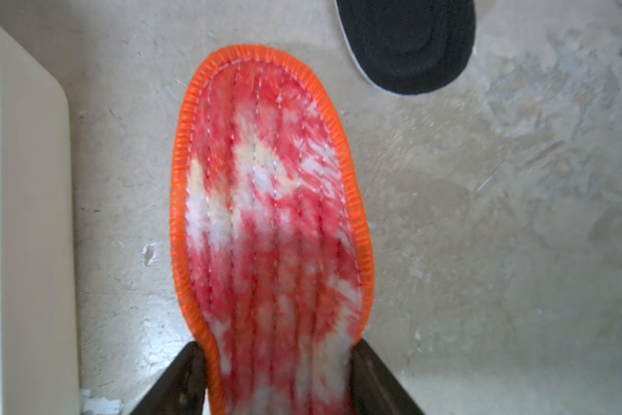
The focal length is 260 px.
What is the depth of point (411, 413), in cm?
6.2
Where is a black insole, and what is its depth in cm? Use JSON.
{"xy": [408, 19], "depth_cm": 12.2}
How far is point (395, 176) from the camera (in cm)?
12.7
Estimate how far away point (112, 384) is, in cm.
12.0
